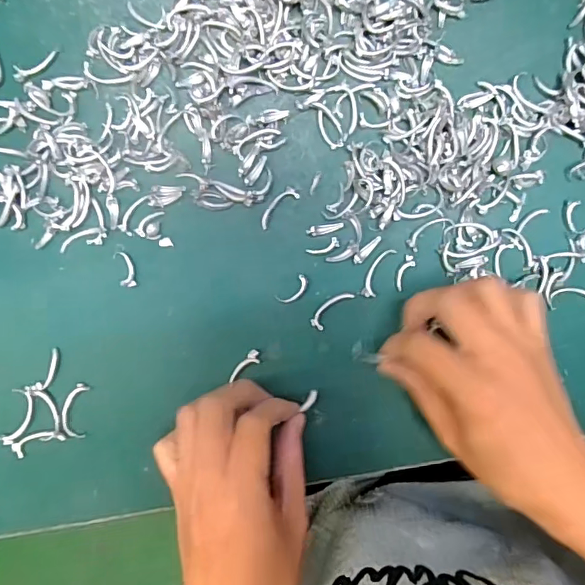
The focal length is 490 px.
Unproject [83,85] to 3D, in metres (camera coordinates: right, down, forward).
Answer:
(-0.124, -0.123, 0.294)

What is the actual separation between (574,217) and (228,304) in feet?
0.71

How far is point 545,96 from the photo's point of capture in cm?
30.4

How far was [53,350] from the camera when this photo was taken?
288mm

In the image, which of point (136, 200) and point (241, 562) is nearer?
point (241, 562)

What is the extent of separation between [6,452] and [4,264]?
109 mm

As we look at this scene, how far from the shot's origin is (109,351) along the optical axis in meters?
0.29

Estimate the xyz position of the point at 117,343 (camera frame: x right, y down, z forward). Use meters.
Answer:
(-0.103, 0.030, 0.292)

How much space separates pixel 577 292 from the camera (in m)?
0.30

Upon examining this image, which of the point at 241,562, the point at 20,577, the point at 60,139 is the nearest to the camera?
the point at 241,562

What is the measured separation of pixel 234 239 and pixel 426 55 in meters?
0.16

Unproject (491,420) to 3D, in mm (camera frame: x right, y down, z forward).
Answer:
(93, 60, 231)

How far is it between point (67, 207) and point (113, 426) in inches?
5.17

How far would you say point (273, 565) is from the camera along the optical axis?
0.23 meters

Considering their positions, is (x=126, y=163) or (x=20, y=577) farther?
(x=20, y=577)

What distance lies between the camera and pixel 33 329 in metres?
0.29

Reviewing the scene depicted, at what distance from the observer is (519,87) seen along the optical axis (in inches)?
12.02

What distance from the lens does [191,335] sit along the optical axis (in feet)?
0.97

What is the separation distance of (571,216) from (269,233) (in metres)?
0.18

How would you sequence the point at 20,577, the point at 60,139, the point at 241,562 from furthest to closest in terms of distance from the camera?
1. the point at 20,577
2. the point at 60,139
3. the point at 241,562

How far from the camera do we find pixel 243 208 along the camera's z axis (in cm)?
29.5

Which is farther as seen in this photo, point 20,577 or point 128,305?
point 20,577

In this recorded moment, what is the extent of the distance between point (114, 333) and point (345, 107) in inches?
7.61
